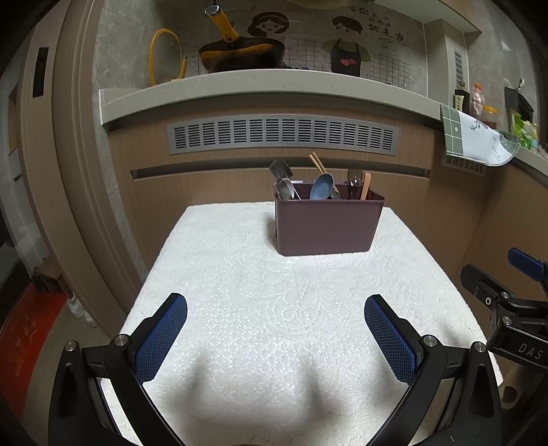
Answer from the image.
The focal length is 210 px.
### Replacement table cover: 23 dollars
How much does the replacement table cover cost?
23 dollars

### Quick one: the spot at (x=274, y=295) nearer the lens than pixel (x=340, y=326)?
no

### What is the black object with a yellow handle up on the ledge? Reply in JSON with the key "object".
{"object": "pan"}

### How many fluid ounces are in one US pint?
There are 16 US fluid ounces in one US pint.

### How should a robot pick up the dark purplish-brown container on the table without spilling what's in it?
Grip a side wall firmly and keep it upright.

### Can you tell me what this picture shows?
A two-jawed gripper faces a white-covered table holding a container of utensils, with a curved kitchen counter behind it.

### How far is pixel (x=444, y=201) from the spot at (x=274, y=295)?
67.2 centimeters

